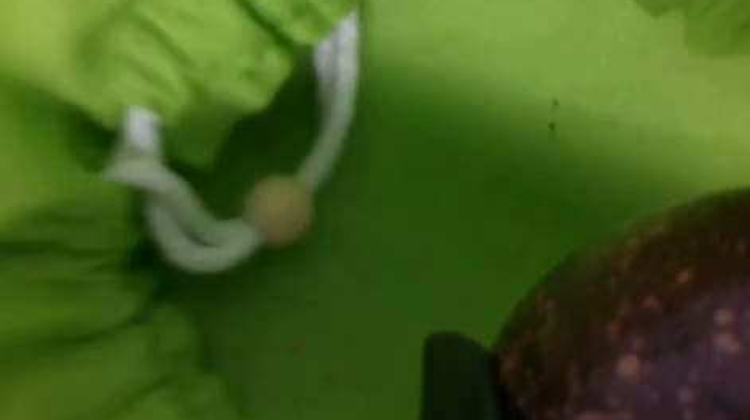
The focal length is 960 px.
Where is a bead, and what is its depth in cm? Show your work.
Pixel: (273, 212)
Opposite edges: (255, 227), (307, 189)
Span in pixels = sqrt((307 - 255)**2 + (227 - 189)**2) = 64 px
Real span ~ 1.4 cm
Depth = focal length * real span / span in pixels = 960 * 1.4 / 64 = 21.0 cm
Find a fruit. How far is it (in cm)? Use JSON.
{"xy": [690, 353], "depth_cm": 10.0}
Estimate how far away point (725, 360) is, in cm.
9.8
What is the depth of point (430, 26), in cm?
20.8
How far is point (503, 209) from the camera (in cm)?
20.8
